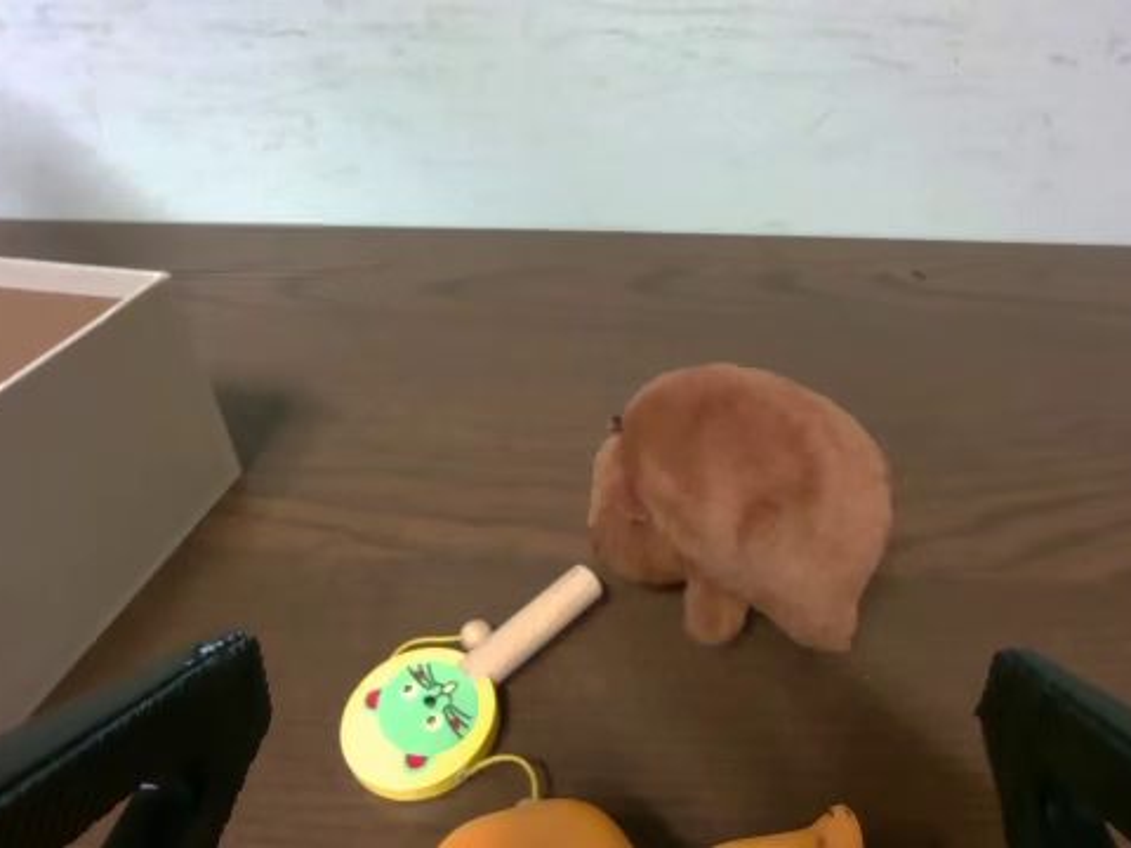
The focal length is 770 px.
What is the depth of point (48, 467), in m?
0.249
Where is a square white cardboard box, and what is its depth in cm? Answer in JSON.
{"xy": [55, 460], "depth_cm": 25.1}
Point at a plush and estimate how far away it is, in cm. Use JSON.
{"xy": [743, 491], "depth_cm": 24.5}
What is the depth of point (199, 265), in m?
0.540
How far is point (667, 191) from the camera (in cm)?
57.5
